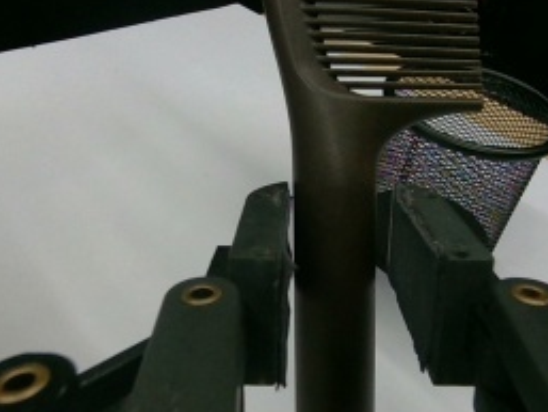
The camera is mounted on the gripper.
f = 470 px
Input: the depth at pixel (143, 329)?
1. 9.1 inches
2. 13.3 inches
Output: 1
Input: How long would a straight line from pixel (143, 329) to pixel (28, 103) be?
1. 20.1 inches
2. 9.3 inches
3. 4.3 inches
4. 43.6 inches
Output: 2
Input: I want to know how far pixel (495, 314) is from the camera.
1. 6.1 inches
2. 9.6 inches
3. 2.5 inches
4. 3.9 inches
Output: 3
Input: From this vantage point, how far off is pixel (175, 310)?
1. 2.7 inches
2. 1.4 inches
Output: 1
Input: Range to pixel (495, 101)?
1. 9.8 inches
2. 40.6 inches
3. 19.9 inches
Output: 1
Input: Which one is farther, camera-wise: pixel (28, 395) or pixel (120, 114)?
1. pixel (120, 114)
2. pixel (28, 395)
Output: 1
